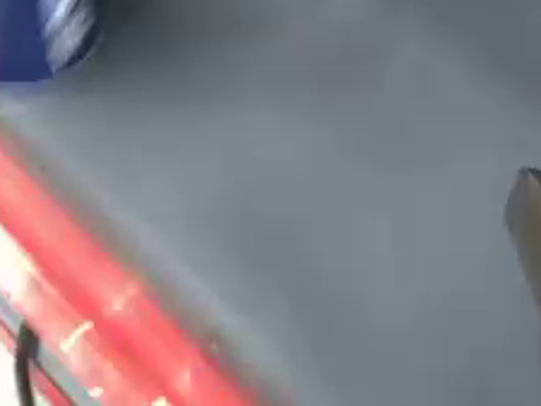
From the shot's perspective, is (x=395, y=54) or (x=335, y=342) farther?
(x=395, y=54)

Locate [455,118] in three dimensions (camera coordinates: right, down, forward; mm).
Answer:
(60, -28, 279)

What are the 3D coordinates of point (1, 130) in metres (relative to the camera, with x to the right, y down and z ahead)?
(-0.093, -0.025, 0.262)

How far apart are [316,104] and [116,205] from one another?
0.254ft

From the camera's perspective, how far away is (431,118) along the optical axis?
0.28 metres

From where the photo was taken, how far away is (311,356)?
0.23m

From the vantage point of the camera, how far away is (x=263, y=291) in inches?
9.54

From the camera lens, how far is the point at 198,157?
262 millimetres

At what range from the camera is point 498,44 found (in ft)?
0.97

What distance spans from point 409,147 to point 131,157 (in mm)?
92

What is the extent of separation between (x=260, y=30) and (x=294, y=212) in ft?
0.24

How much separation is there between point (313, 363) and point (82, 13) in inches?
5.23

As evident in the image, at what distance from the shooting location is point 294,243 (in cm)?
25.1

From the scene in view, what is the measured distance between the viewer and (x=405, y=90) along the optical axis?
0.926ft

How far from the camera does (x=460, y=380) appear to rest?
23.7cm

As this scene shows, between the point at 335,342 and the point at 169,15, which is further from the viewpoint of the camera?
the point at 169,15

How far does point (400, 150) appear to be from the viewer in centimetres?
27.1

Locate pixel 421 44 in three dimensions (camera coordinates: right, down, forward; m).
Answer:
(0.051, -0.056, 0.292)

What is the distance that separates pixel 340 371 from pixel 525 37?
5.60 inches

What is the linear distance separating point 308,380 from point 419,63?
4.79 inches
